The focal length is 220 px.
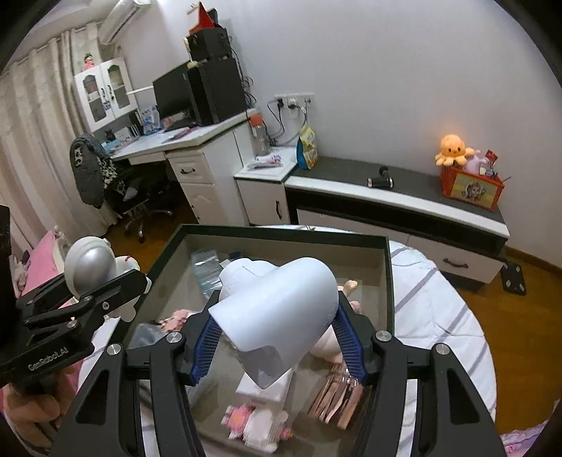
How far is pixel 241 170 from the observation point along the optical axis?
1164 mm

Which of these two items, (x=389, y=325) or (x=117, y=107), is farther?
(x=117, y=107)

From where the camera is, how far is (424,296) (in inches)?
8.21

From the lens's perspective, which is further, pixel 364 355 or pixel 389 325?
pixel 389 325

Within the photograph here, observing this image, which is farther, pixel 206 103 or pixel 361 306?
pixel 206 103

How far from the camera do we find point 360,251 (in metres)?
0.236

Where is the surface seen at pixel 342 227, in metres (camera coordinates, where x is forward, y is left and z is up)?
(1.046, -0.328, 0.066)

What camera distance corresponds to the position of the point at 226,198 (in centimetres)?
115.7

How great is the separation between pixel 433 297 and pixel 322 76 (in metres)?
1.144

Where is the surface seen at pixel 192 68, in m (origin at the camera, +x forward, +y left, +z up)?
(0.787, 0.432, 0.884)

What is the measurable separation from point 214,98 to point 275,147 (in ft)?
1.697

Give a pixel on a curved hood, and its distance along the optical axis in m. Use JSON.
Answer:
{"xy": [281, 302], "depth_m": 0.077}

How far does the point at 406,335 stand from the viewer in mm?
184

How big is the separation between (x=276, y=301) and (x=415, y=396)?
19.3cm

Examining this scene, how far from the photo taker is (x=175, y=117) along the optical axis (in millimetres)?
1441

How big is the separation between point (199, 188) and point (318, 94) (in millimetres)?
840

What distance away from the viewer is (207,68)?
80.1cm

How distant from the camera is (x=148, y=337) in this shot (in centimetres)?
17.3
